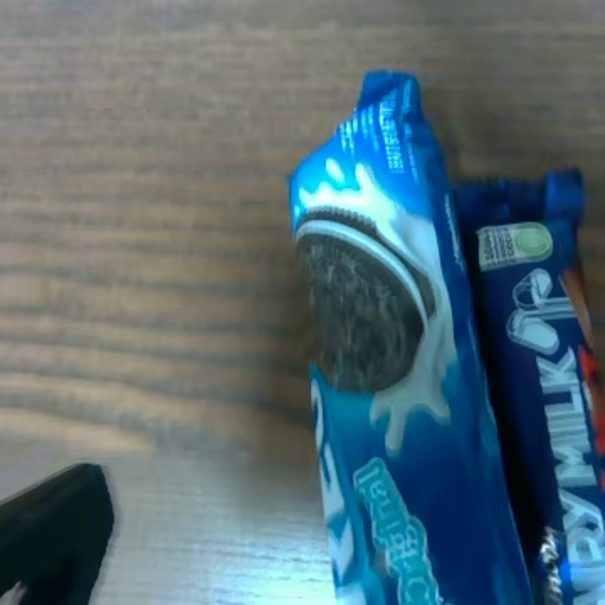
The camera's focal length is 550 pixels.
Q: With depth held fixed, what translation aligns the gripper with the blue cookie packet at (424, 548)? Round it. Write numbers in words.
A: right by one centimetre, then down by two centimetres
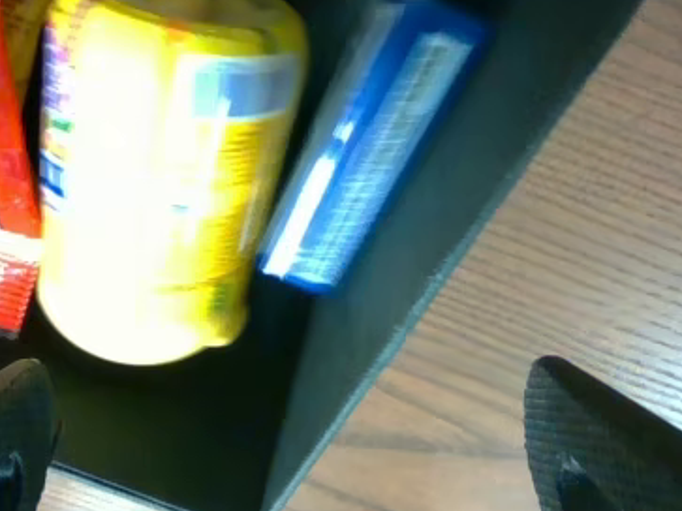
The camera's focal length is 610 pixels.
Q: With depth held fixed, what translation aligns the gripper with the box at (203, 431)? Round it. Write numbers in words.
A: left by two centimetres, then down by six centimetres
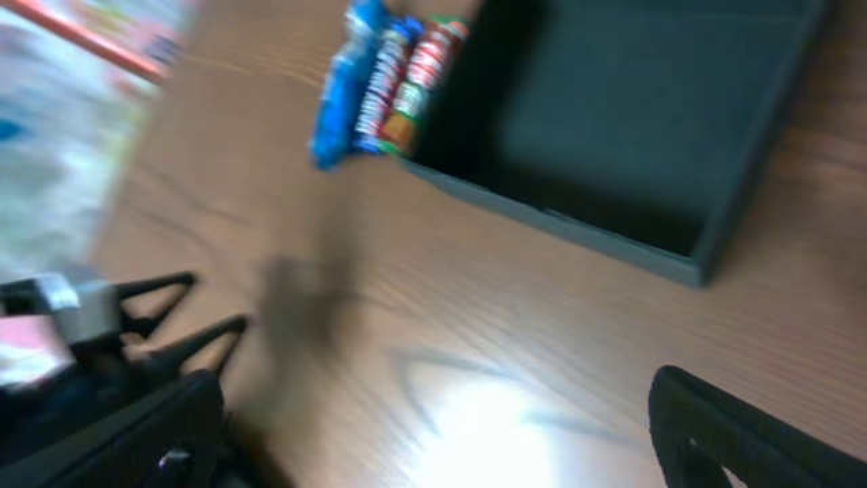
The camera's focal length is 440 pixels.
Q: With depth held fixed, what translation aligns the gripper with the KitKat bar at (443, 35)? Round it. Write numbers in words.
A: right by one centimetre, then up by eight centimetres
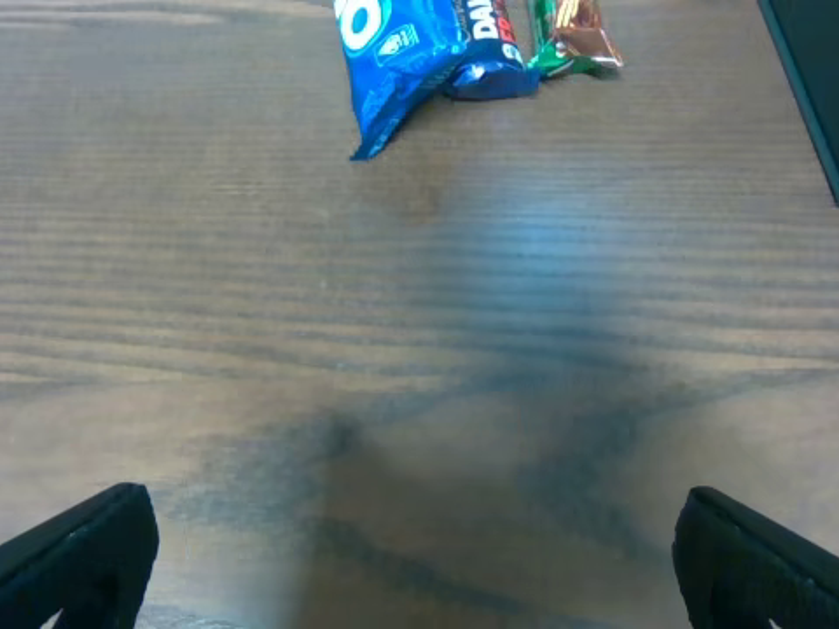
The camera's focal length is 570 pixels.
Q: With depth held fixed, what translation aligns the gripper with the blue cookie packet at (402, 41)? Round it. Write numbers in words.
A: left by zero centimetres, then up by seven centimetres
